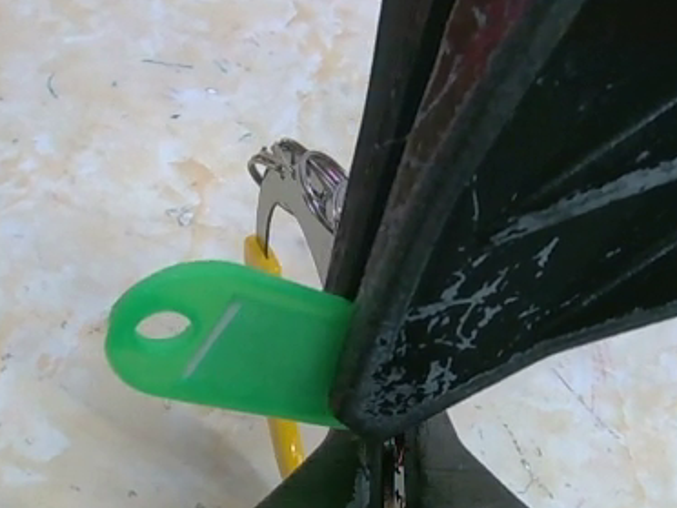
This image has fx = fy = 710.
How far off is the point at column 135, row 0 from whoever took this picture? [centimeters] 39.8 centimeters.
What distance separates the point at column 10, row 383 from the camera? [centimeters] 24.9 centimeters.
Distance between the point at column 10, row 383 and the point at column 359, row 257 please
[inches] 7.9 inches.
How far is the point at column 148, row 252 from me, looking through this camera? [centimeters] 29.3 centimeters.
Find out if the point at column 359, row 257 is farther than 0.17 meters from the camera Nope.
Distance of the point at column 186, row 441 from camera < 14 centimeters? Nope.
